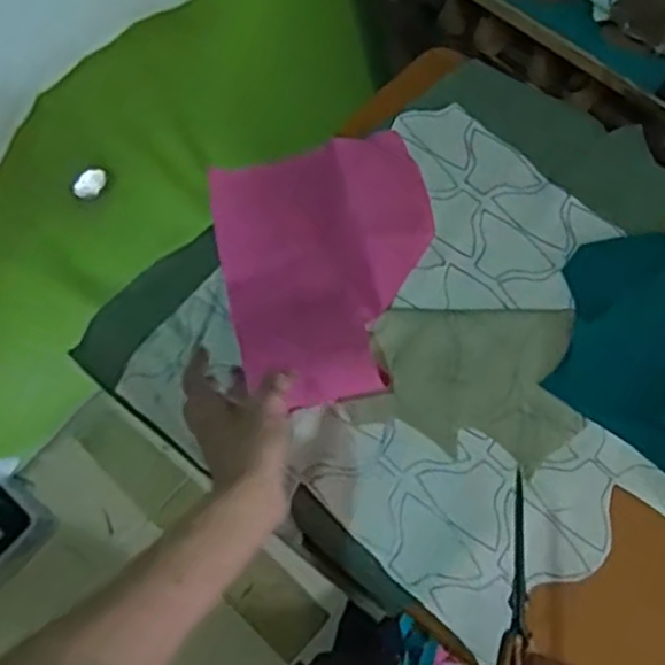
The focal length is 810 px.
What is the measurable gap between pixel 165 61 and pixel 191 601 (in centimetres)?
84.8

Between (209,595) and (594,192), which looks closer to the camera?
(209,595)

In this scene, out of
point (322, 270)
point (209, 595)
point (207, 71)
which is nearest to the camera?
point (209, 595)

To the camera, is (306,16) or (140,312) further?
(306,16)

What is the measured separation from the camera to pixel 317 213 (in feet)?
2.604

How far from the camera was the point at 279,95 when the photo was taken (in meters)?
1.288

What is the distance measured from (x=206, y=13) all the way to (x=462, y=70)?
0.451m

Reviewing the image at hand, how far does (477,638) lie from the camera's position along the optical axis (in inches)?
26.26

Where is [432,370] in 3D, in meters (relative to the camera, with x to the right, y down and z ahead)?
(0.094, 0.034, 0.742)

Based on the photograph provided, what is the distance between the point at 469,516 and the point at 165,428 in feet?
0.966

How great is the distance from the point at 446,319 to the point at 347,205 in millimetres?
152

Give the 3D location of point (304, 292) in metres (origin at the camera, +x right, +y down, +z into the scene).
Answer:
(-0.023, -0.038, 0.765)

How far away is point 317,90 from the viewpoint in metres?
1.313

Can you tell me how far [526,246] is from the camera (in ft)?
2.527

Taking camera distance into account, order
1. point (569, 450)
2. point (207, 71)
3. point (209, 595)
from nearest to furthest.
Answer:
point (209, 595)
point (569, 450)
point (207, 71)

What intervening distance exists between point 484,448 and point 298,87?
0.788 metres

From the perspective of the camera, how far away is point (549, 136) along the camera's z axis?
80.3cm

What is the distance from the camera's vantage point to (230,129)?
1.282 meters

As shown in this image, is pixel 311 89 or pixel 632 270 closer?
pixel 632 270

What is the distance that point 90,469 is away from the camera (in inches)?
62.81

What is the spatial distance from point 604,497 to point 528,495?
0.066 m

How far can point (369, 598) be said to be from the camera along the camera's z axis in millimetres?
756

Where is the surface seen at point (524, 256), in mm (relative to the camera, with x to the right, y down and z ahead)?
(188, -74, 767)
